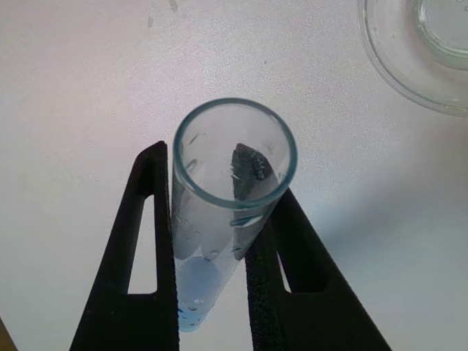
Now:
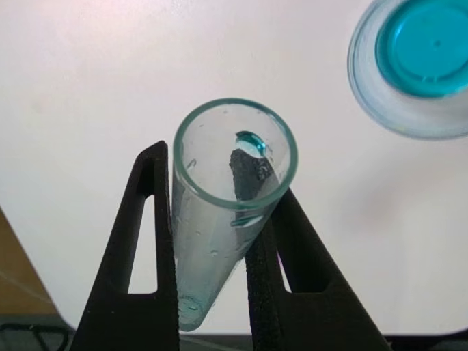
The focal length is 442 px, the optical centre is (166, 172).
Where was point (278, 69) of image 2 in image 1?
[280, 81]
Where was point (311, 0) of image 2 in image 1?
out of view
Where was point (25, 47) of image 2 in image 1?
[6, 116]
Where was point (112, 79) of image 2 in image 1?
[95, 134]
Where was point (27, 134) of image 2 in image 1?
[15, 216]
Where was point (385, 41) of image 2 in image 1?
[410, 14]
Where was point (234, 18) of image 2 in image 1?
[217, 32]
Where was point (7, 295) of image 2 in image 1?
out of view
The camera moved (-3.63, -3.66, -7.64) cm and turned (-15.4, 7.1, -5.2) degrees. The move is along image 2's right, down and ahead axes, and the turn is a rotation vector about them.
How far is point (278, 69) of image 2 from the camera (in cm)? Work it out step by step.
In image 1: (280, 81)
Lens distortion: small
Without the rotation = (280, 81) rotated by (15.4, -7.1, 5.2) degrees = (245, -40)
Parallax in y = -40 - 69 = -109 px
Pixels from centre = -40 - 172 = -212 px
Depth = (focal length × move down - pixels from centre × move ahead) / parallax = (442 × (-3.66) - (-212) × (-7.64)) / (-109) = (-1617.72 - 1619.68) / (-109) = -3237.4 / (-109) = 29.7 cm
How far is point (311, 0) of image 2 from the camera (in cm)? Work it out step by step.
In image 1: out of view, so can't triangulate
Depth by eye ≈ 27.3 cm
